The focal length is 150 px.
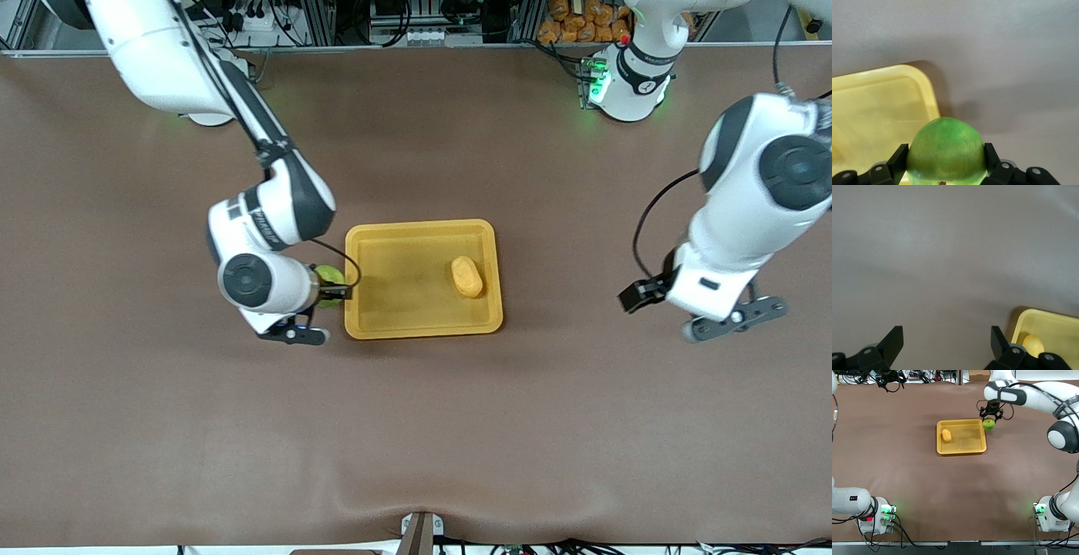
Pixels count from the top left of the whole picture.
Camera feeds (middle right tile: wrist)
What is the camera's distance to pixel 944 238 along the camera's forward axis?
0.44 meters

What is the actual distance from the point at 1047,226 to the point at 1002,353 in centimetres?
43.0

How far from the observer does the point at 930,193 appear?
0.43 meters

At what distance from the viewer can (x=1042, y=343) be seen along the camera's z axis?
1.517 feet

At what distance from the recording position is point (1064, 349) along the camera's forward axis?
0.46 metres

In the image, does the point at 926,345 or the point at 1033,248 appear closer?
the point at 1033,248

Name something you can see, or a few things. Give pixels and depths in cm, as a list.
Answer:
- tray (1058, 325): 45.3 cm
- potato (1034, 343): 42.4 cm

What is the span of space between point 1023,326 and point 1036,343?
0.06 meters

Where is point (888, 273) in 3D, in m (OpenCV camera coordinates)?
(-0.214, -0.018, 0.465)

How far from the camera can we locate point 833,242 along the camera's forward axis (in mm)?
463

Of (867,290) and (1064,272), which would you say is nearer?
(1064,272)

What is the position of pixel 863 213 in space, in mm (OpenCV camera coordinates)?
(-282, -197, 446)

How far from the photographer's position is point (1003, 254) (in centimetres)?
43.6

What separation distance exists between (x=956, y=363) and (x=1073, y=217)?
56.0 cm

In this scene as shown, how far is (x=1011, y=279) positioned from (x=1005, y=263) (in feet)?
0.17

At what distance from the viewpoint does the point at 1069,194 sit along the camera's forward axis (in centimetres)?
40.3

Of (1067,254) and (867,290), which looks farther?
(867,290)

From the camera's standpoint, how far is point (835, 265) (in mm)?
473
